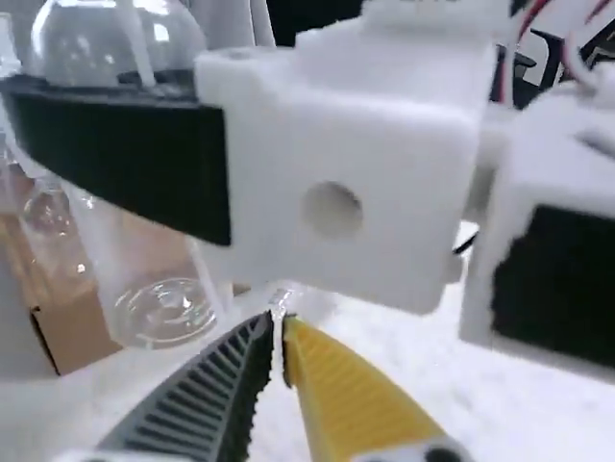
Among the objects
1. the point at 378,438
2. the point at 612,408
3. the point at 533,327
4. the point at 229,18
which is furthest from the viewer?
the point at 229,18

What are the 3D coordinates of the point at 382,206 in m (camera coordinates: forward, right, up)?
(0.065, 0.011, 0.004)

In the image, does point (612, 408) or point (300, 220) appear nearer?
point (300, 220)

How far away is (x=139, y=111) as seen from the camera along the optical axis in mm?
71

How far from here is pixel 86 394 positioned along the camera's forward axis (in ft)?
0.75

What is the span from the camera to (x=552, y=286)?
0.06 m

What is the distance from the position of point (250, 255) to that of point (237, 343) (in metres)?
0.04

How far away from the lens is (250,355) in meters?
0.11

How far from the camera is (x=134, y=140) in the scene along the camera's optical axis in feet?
0.24

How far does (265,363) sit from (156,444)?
0.133 ft

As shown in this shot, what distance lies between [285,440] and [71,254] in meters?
0.14

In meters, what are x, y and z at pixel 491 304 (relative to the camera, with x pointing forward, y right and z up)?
(0.064, 0.027, -0.011)

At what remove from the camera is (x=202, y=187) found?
71mm

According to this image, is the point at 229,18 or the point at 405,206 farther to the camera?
the point at 229,18

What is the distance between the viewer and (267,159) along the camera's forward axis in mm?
68

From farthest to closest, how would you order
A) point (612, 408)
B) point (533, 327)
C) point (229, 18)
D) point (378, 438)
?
point (229, 18), point (612, 408), point (378, 438), point (533, 327)

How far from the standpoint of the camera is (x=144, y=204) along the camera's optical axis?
0.259 feet

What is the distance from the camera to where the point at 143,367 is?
244 millimetres

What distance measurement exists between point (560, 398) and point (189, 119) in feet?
0.87

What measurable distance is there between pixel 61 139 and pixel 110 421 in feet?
0.60

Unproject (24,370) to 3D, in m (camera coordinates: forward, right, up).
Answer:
(0.236, -0.154, -0.075)

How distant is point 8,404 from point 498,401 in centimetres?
25.8

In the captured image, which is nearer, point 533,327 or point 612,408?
point 533,327
